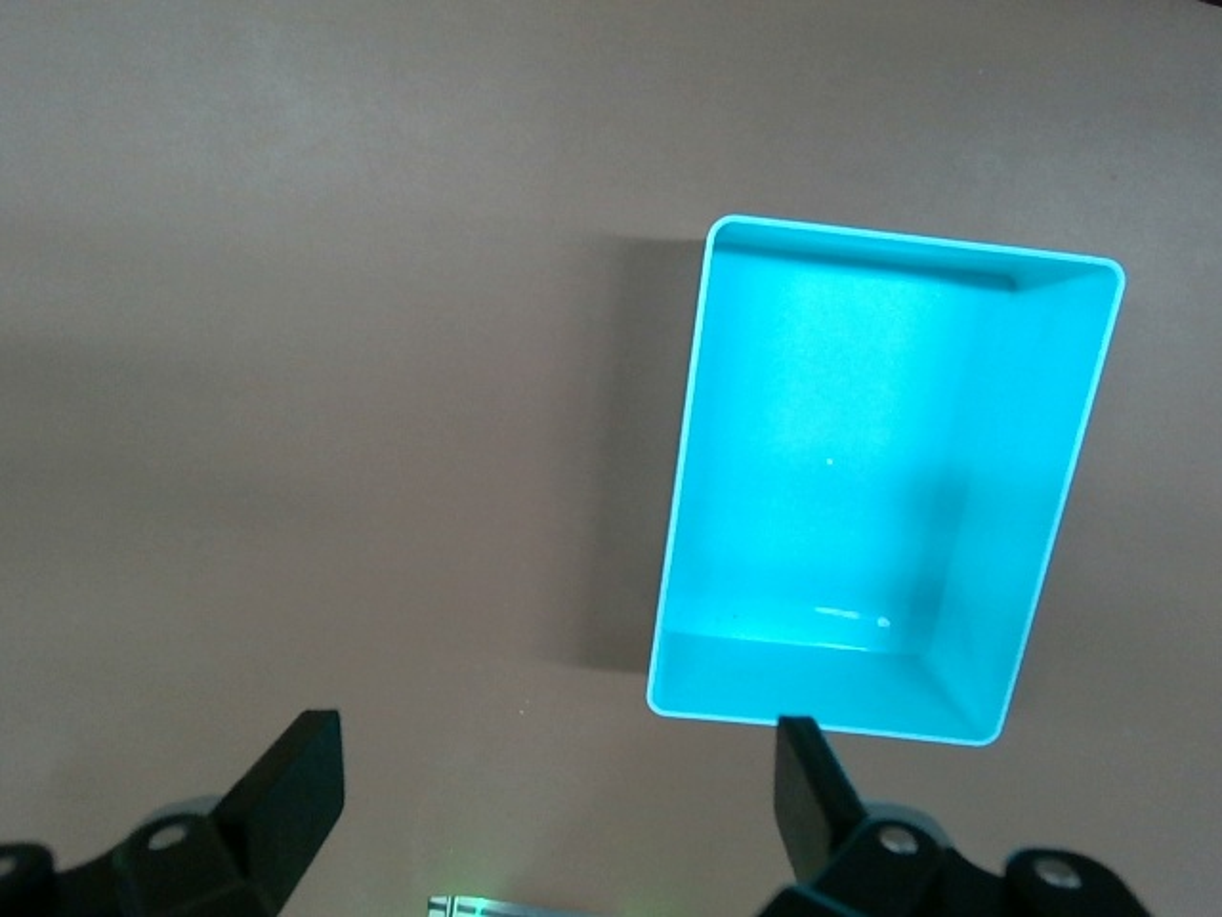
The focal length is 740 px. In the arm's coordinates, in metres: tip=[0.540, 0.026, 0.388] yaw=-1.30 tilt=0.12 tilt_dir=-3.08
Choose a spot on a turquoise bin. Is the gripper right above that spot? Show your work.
Turquoise bin: at (879, 480)
Where the gripper would land: (608, 420)
Gap right in the image ≈ 0.203 m
Gap up in the image ≈ -0.047 m
Image right, in the arm's axes = (cos(yaw), sin(yaw)) = (cos(-1.30), sin(-1.30)) = (0.267, -0.964)
Image up, in the arm's axes = (-sin(yaw), cos(yaw)) = (0.964, 0.267)
Move = gap right × image right + gap up × image up = 0.203 × (0.267, -0.964) + (-0.047) × (0.964, 0.267) = (0.009, -0.208) m
Goal = tip + move = (0.540, 0.026) + (0.009, -0.208) = (0.549, -0.182) m
Length of the move = √(0.009² + (-0.208)²) = 0.208 m
Lined up (within 0.02 m)? 0.208 ≥ 0.02, so no
